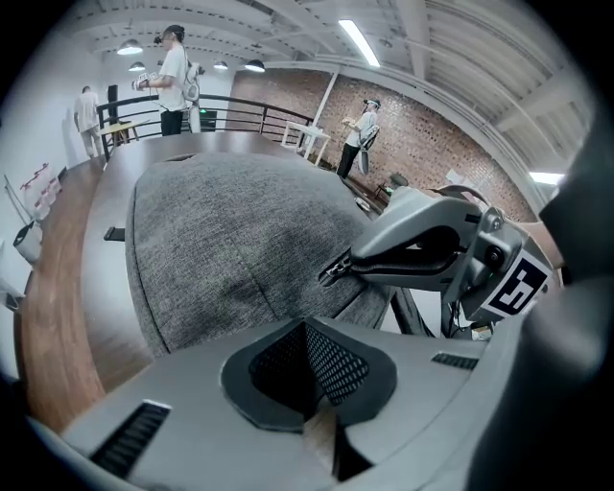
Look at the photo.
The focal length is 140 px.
Prompt: What's the distance from my viewpoint to pixel (382, 205)?
[1] 3.23 metres
[2] 2.09 metres
Response: 1

Prompt: Between pixel (407, 174) and pixel (327, 152), what's the distance?
[1] 2.15 metres
[2] 3.56 metres
Response: 1

Prompt: Tell me whether pixel (409, 137) is closer to the camera than pixel (327, 152).
[1] Yes
[2] No
Response: 1

Prompt: Is pixel (370, 172) nearer the camera than pixel (407, 174), or is it the reverse?
[1] pixel (407, 174)
[2] pixel (370, 172)
Response: 1

Prompt: From this vantage point, how far off is pixel (388, 160)?
[1] 2.92 metres
[2] 4.70 metres
[3] 1.81 metres
Response: 1

